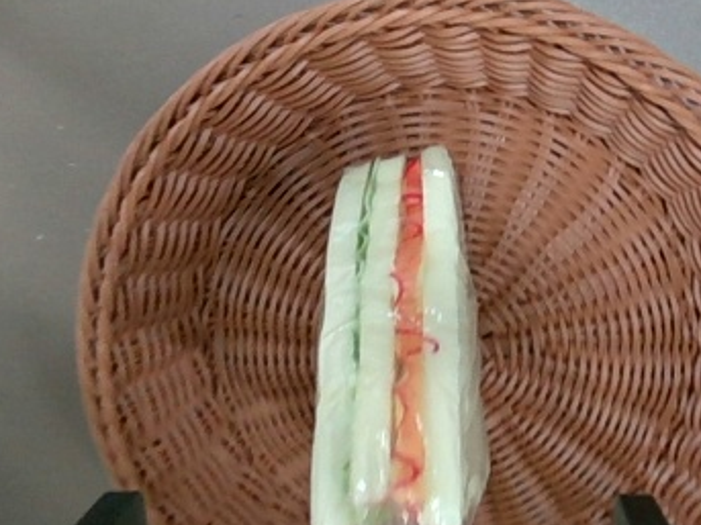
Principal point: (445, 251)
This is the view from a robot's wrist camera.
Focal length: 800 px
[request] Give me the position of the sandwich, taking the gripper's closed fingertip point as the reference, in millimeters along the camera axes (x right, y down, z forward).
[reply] (-4, -11, 101)
